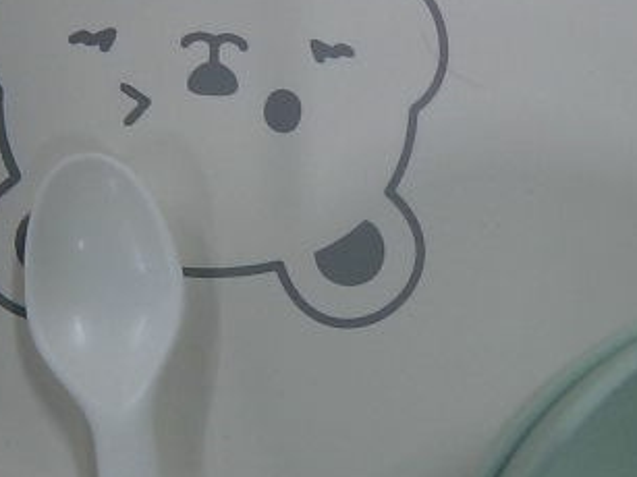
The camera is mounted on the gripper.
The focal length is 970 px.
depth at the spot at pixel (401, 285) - 9 inches
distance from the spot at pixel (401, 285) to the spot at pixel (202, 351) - 2 inches
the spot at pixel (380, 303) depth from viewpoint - 9 inches
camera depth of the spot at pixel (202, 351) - 9 inches
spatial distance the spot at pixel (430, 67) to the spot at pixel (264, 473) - 4 inches
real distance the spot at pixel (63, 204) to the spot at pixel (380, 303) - 3 inches
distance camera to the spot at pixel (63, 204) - 9 inches
